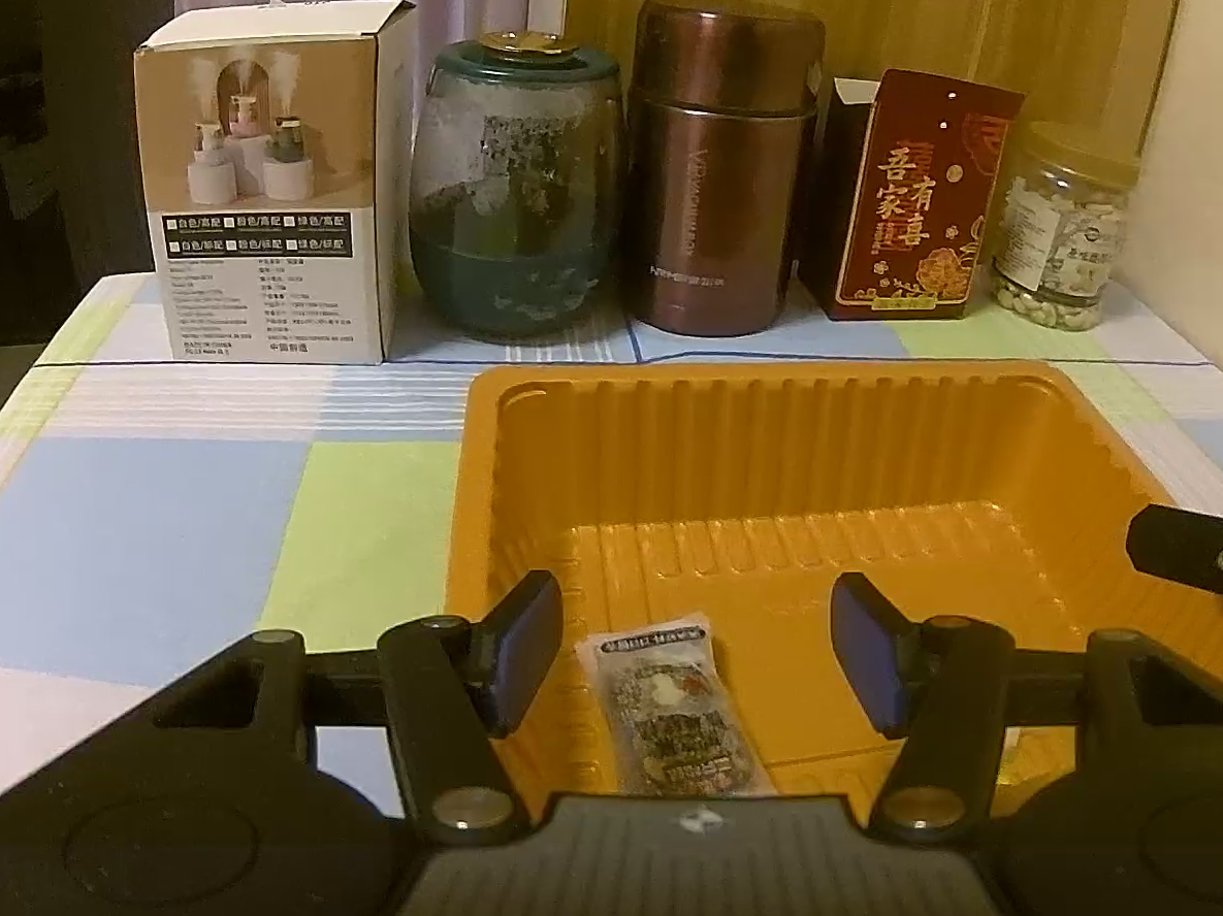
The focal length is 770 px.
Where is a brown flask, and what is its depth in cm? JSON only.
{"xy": [721, 103], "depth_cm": 39.7}
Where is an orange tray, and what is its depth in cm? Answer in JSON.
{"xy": [721, 494], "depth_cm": 33.0}
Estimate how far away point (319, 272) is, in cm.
36.2
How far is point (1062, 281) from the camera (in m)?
0.52
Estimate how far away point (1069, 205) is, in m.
0.49
